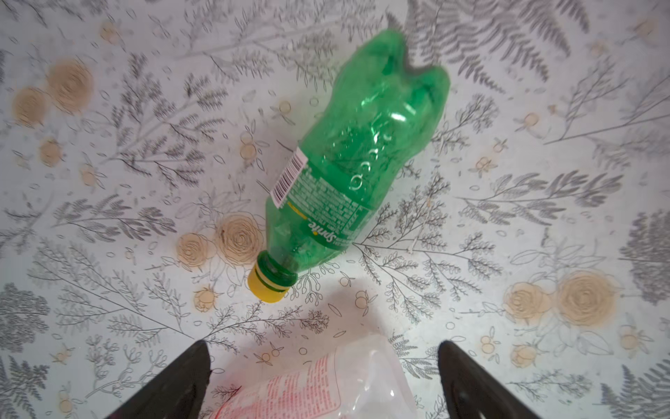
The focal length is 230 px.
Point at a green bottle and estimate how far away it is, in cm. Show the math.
Location: (375, 125)
Edges: (298, 147), (384, 197)
Size in pixels = sqrt((384 - 298)^2 + (197 - 147)^2) = 99 px
Actual size ≈ 5.3 cm
Depth = focal length * actual size / size in pixels = 230 * 5.3 / 99 = 12.3 cm
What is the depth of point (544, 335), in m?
0.17
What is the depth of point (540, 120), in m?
0.17
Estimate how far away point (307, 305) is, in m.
0.19
